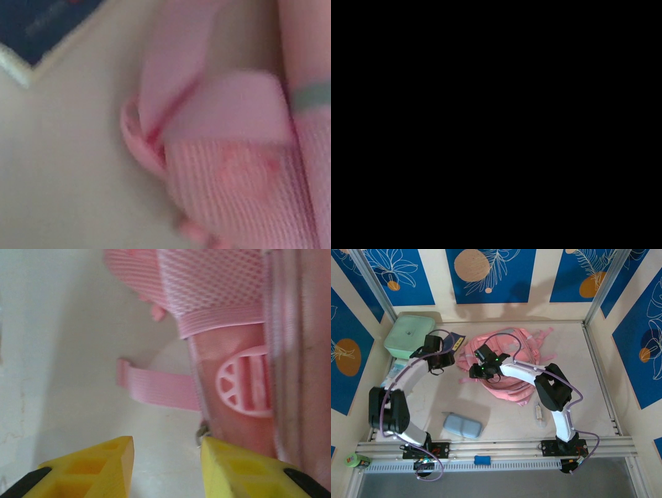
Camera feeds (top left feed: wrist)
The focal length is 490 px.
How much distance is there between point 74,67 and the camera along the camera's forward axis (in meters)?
0.204

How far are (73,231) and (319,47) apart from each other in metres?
0.120

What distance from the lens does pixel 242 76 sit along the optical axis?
0.191 metres

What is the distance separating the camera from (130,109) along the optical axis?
205 mm

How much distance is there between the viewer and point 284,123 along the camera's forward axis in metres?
0.195

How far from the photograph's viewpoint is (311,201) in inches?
7.81

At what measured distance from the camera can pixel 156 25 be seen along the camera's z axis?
21.4 centimetres

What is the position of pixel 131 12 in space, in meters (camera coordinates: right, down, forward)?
(-0.015, -0.049, 0.214)

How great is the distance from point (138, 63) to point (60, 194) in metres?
0.066

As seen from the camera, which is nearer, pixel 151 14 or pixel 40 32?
pixel 40 32

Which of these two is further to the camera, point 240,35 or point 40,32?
point 240,35

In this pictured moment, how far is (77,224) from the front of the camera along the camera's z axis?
200 mm

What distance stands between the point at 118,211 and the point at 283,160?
70mm

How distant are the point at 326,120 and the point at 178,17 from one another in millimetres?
72

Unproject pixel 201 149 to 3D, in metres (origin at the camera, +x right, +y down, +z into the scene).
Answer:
(0.013, 0.009, 0.189)

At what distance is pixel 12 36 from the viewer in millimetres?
178

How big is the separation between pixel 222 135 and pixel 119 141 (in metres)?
0.046

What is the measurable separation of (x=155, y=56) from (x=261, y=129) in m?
0.051

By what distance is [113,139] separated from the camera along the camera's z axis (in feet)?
0.682

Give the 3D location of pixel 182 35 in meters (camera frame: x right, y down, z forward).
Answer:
(0.007, -0.038, 0.210)
